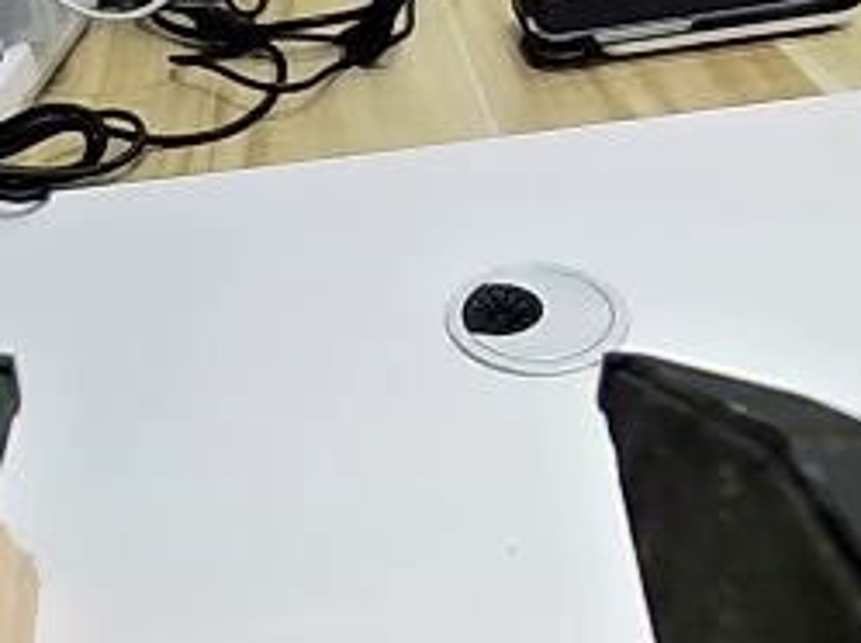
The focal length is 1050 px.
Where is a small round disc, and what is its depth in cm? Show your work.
Position in the image: (530, 323)
Edge pixels: (447, 319), (627, 319)
Size in the image = 627 - 447 = 180 px
Physical size ≈ 5.8 cm
Depth = focal length * physical size / size in the image = 1050 * 5.8 / 180 = 33.8 cm
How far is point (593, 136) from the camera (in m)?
0.440
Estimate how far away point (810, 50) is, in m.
0.499
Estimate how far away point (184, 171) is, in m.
0.479
